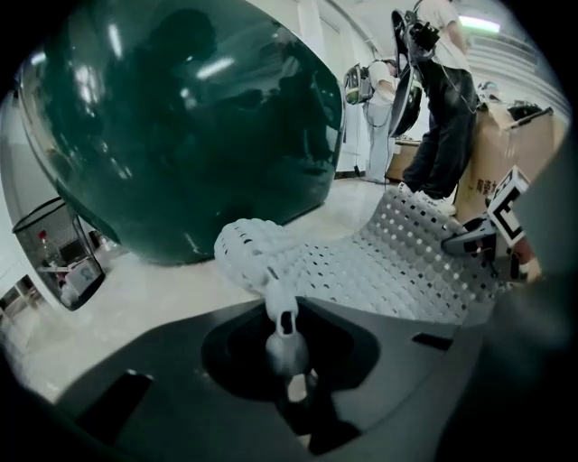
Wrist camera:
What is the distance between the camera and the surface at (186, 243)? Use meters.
Approximately 0.246 m
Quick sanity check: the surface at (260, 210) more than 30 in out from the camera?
No
